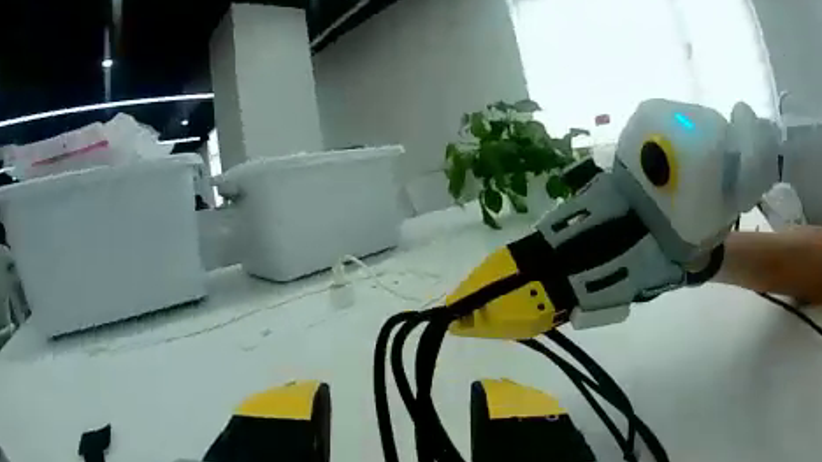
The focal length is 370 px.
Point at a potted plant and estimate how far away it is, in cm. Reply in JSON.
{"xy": [504, 153], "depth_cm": 88.5}
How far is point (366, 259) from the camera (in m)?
0.842
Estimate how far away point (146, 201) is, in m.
0.528
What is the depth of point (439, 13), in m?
2.933
